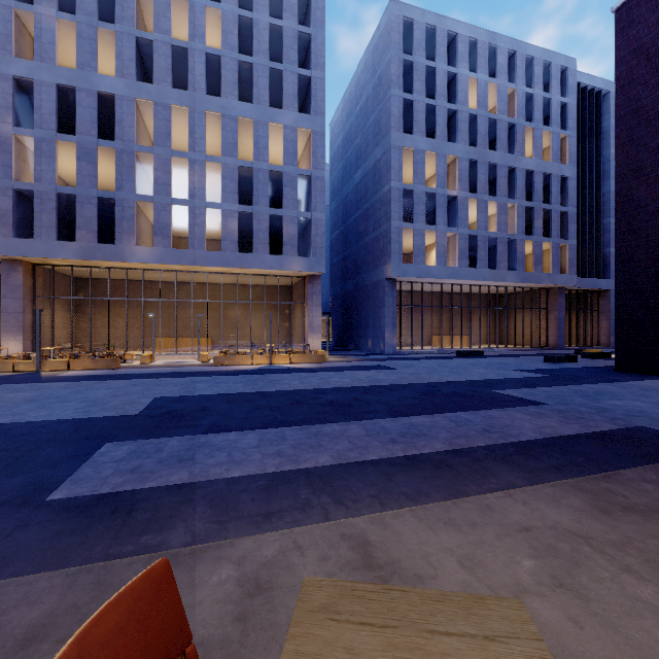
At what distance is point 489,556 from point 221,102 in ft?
86.7

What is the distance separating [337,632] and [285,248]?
22897 millimetres

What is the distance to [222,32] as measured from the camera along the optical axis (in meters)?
21.4

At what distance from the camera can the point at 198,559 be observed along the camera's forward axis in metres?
2.22

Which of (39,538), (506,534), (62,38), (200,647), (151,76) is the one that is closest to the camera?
(200,647)

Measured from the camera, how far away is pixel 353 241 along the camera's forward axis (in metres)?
32.5

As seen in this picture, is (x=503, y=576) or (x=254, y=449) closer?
(x=503, y=576)

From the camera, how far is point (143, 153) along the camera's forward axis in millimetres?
20391

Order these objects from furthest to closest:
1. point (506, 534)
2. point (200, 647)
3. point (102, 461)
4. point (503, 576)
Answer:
point (102, 461), point (506, 534), point (503, 576), point (200, 647)

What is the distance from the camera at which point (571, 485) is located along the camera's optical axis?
10.7ft

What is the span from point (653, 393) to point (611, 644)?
38.9 feet

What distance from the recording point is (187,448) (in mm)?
5398

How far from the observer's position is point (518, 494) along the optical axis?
10.1ft

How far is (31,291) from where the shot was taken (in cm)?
2000

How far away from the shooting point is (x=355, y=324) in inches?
1257

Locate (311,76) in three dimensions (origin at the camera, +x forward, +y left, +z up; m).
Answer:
(23.19, 1.27, 17.79)

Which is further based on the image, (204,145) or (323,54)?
(323,54)

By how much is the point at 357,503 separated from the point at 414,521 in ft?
3.86

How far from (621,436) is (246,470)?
6651mm

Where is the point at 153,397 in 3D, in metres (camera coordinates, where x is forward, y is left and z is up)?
(9.38, 5.00, -1.95)

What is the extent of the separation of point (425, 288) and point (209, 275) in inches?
800

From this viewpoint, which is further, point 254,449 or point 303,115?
point 303,115

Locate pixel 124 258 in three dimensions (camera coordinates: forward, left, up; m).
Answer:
(19.80, 12.34, 4.24)
